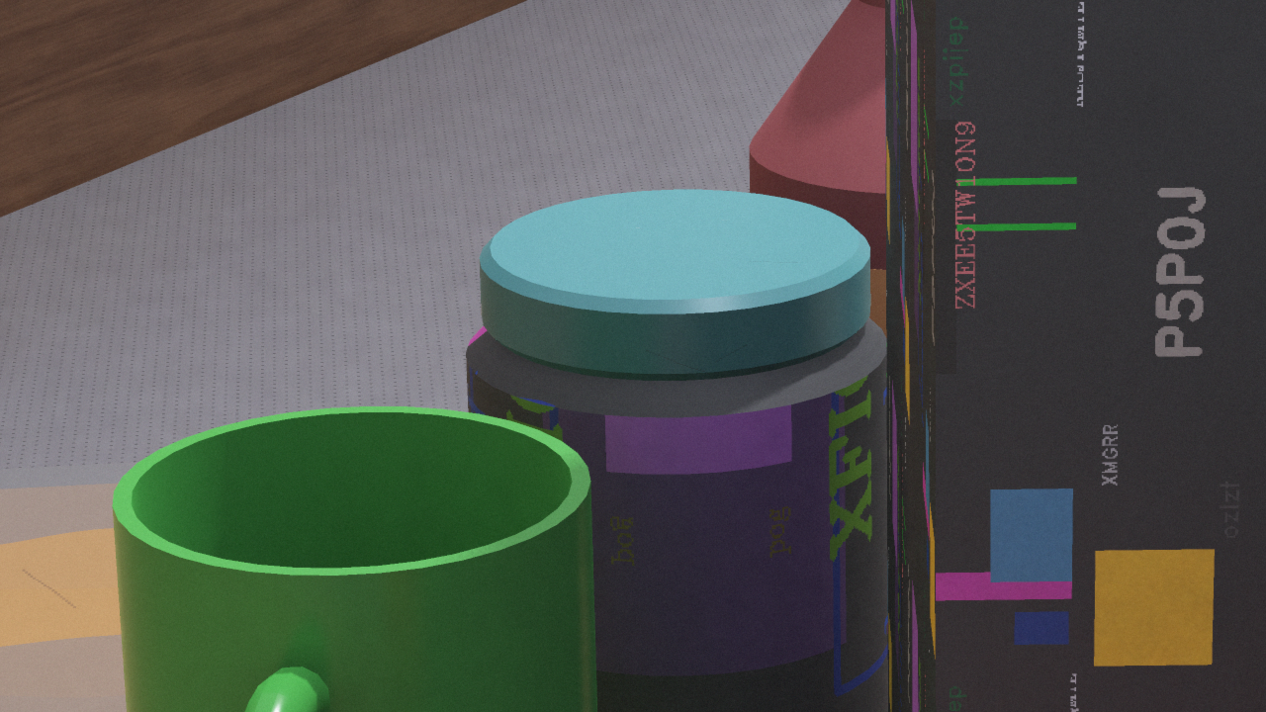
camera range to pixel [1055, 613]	20.7 in
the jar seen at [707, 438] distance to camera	28.4 in
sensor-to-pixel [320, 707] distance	24.9 in
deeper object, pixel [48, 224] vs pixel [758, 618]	pixel [48, 224]
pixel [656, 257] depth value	29.2 in
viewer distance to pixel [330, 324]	150.5 in
